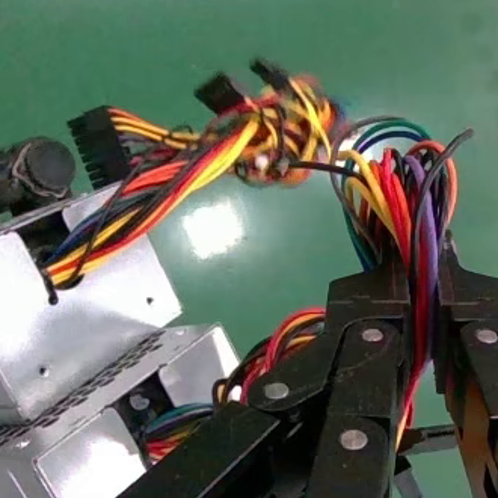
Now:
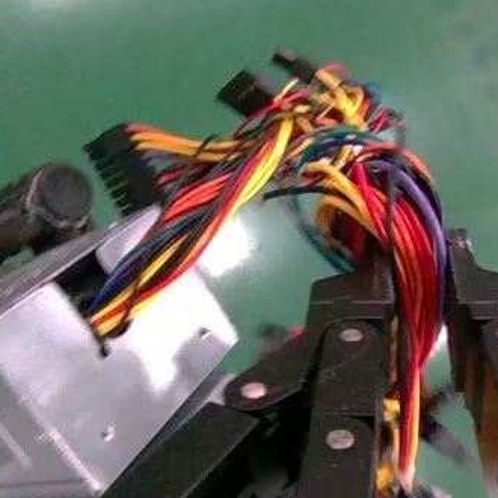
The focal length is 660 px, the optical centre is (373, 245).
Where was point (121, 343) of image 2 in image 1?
[70, 294]
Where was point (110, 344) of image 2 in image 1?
[60, 294]
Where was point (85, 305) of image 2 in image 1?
[44, 256]
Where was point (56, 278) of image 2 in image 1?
[20, 229]
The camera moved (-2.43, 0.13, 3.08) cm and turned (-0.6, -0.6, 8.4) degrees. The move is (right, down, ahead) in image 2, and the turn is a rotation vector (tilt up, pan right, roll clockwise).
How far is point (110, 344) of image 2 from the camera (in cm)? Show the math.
Same point in image 1: (60, 294)
Lens distortion: small
Without the rotation = (60, 294) rotated by (0.6, 0.6, -8.4) degrees = (79, 331)
Parallax in x = 79 - 110 = -31 px
Pixels from centre = 79 - 373 = -294 px
Depth = (focal length * move right - pixels from centre * move ahead) / parallax = (660 * (-2.43) - (-294) * 3.08) / (-31) = (-1603.8 - (-905.52)) / (-31) = -698.28 / (-31) = 22.5 cm
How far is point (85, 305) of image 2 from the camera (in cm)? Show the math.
Same point in image 1: (44, 256)
Lens distortion: small
Without the rotation = (44, 256) rotated by (0.6, 0.6, -8.4) degrees = (57, 296)
Parallax in x = 57 - 85 = -28 px
Pixels from centre = 57 - 373 = -316 px
Depth = (focal length * move right - pixels from centre * move ahead) / parallax = (660 * (-2.43) - (-316) * 3.08) / (-28) = (-1603.8 - (-973.28)) / (-28) = -630.52 / (-28) = 22.5 cm
